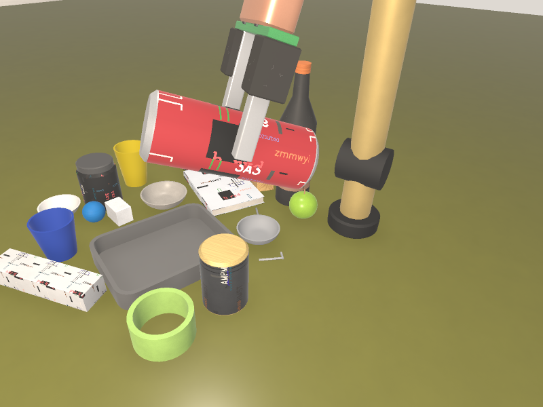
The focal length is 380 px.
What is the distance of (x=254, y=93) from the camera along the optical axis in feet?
0.796

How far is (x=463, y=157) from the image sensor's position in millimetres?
1098

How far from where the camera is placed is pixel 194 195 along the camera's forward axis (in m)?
0.874

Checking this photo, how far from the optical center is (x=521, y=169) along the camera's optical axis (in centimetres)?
104.8

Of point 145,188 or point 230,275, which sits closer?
point 230,275

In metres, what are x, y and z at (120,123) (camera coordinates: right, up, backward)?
(-0.467, 0.247, -1.188)

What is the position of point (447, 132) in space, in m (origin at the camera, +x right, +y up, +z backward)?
(0.569, 0.229, -1.241)

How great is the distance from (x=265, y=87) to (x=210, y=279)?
371 mm

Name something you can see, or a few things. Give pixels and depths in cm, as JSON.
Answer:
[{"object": "tray", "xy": [154, 252], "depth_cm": 70.8}, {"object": "box", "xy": [51, 279], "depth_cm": 59.6}, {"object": "can", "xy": [213, 138], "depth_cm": 27.3}]

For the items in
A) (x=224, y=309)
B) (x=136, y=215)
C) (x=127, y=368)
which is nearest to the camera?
(x=127, y=368)

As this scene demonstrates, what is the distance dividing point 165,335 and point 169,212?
30.0 centimetres

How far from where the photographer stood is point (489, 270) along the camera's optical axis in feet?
2.329

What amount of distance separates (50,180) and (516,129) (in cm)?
140.5

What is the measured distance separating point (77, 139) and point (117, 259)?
56.0cm

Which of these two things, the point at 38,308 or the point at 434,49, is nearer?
the point at 38,308

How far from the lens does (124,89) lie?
145.0 cm

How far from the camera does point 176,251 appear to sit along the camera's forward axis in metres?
0.712

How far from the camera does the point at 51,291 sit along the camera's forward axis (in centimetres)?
59.2
